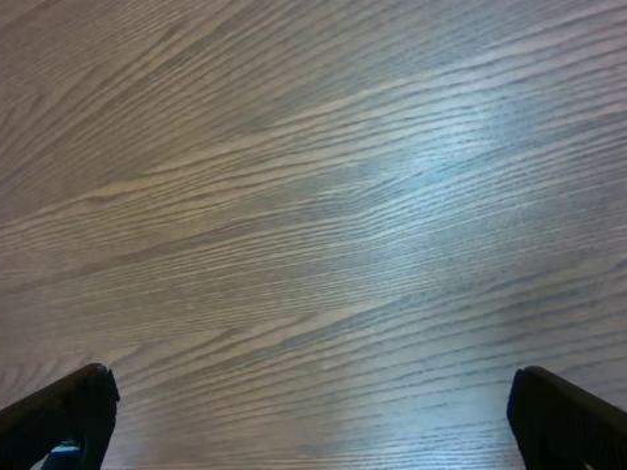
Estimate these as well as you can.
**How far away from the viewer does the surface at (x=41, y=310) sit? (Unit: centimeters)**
46.7 cm

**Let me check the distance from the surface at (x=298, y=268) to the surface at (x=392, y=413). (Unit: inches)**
5.4 in

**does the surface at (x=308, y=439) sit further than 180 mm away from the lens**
yes

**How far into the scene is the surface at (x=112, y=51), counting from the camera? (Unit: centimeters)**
41.4 cm

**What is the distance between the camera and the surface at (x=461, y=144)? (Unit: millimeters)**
307 mm

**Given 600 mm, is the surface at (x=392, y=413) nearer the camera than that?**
yes

